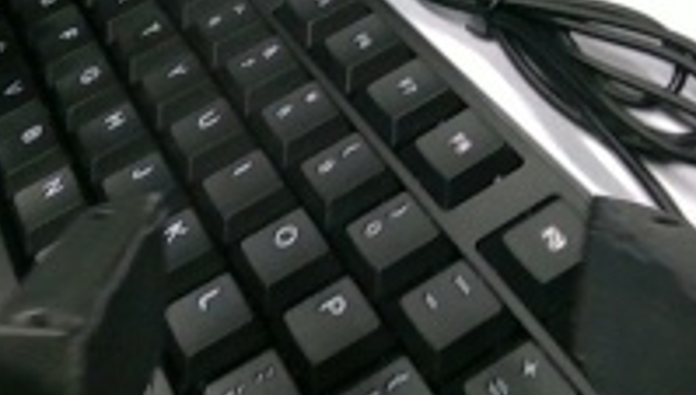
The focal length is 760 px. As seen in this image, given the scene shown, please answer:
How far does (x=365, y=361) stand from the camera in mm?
135

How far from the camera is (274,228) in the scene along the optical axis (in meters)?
0.151

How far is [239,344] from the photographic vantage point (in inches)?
5.49

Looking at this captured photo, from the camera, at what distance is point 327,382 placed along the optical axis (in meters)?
0.134

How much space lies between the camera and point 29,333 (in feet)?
0.216

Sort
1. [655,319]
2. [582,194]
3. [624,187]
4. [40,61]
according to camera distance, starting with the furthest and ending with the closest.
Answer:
[40,61], [624,187], [582,194], [655,319]

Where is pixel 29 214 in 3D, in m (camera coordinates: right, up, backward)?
(-0.070, -0.004, -0.164)

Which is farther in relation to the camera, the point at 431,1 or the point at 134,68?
the point at 431,1

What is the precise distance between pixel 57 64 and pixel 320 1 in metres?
0.069

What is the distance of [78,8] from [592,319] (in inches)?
6.50

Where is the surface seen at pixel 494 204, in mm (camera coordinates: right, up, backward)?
(28, -1, -150)

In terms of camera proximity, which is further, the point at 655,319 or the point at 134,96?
the point at 134,96

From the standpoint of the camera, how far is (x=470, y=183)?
0.153 metres

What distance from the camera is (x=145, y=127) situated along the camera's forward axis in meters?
0.179

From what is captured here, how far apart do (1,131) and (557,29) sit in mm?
139

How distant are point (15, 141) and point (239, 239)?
0.214 feet

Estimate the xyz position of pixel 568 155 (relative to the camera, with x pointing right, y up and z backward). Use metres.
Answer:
(0.050, 0.010, -0.177)

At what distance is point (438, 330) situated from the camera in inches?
5.24

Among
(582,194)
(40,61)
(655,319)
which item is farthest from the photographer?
(40,61)

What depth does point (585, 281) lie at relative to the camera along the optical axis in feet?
0.317

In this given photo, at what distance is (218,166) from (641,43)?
3.98 inches

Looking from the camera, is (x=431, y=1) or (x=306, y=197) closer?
(x=306, y=197)

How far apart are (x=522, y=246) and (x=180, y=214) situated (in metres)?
0.069
